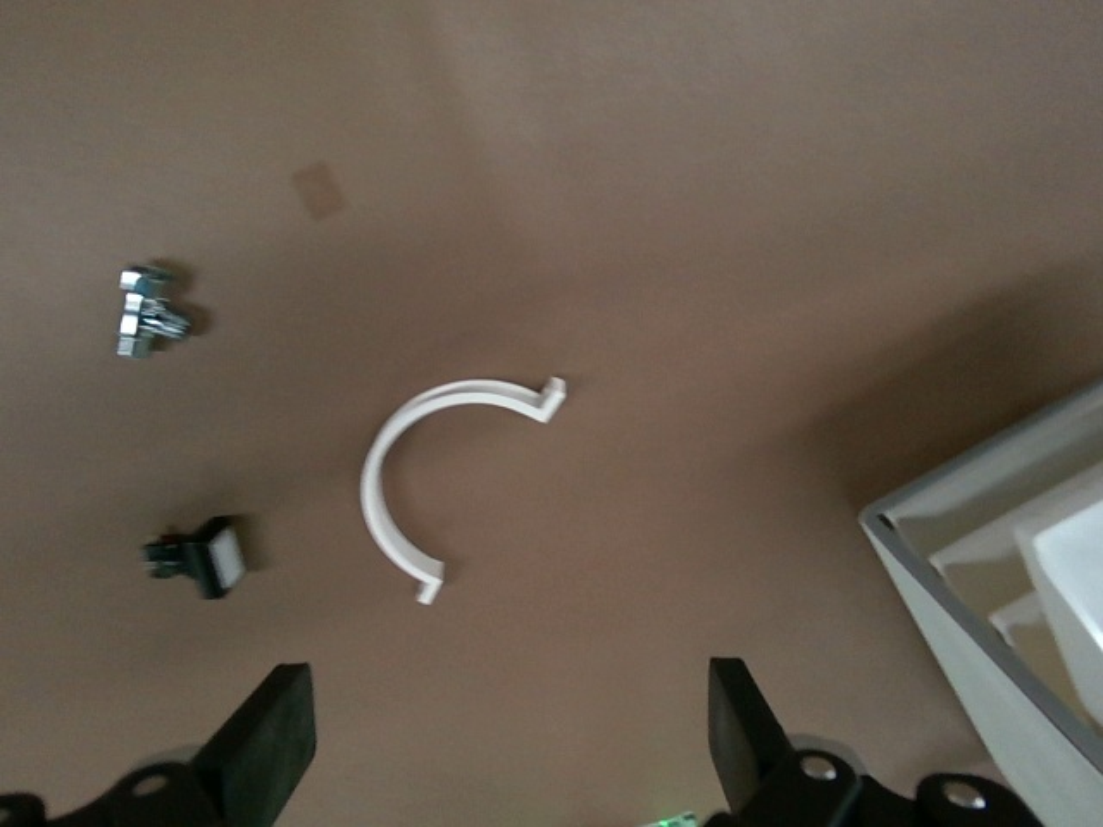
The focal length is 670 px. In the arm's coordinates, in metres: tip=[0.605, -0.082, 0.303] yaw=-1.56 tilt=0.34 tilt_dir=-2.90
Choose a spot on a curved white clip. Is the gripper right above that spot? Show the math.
Curved white clip: pixel (476, 391)
Where the gripper would land: (501, 327)
Error right in the picture ≈ -0.019 m
Error up in the picture ≈ -0.042 m
Picture right, in the arm's axes = (cos(yaw), sin(yaw)) = (cos(-1.56), sin(-1.56)) = (0.011, -1.000)
Picture up, in the arm's axes = (-sin(yaw), cos(yaw)) = (1.000, 0.011)
Move = error right · picture right + error up · picture up = -0.019 · (0.011, -1.000) + (-0.042) · (1.000, 0.011) = (-0.042, 0.019) m
Target = tip + move = (0.605, -0.082) + (-0.042, 0.019) = (0.563, -0.063) m
Length of the move = √((-0.042)² + 0.019²) = 0.046 m
Lined up (within 0.02 m)? 0.046 ≥ 0.02, so no
